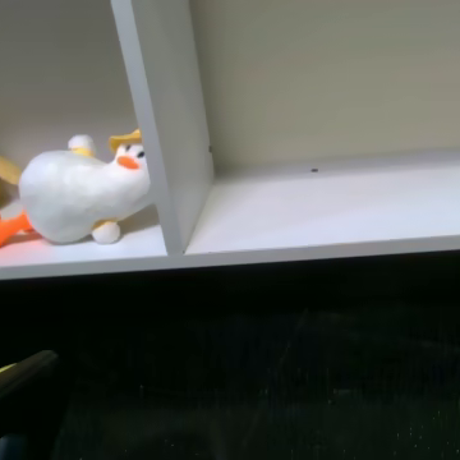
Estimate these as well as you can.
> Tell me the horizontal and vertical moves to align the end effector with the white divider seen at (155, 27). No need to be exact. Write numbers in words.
eight centimetres to the left / six centimetres up
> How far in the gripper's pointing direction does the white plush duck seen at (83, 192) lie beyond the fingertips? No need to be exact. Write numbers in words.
twenty-two centimetres
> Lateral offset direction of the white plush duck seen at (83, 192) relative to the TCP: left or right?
left
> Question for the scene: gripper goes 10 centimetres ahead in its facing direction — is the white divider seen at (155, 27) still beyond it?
yes
